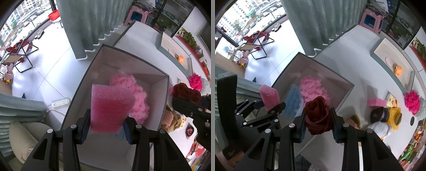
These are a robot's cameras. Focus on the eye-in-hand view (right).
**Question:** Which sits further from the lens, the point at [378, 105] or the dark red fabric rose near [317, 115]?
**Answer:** It's the point at [378, 105].

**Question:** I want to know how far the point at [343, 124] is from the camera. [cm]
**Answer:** Roughly 7.5cm.

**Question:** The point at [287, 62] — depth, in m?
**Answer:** Its depth is about 1.002m.

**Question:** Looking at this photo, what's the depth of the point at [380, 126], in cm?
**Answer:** Its depth is about 17.0cm.

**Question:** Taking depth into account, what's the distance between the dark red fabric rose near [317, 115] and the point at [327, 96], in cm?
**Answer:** Looks like 14.7cm.

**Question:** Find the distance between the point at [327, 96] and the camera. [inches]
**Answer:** Around 9.3in.

